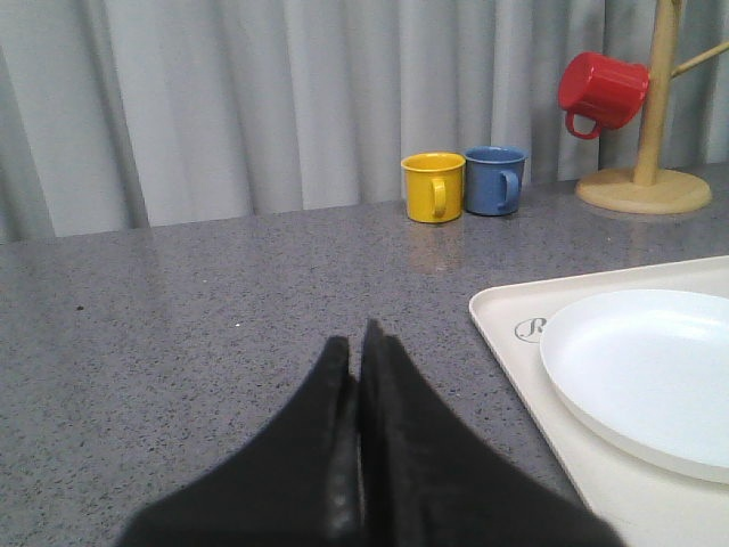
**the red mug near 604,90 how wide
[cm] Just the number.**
9.1

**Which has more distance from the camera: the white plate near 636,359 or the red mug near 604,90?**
red mug

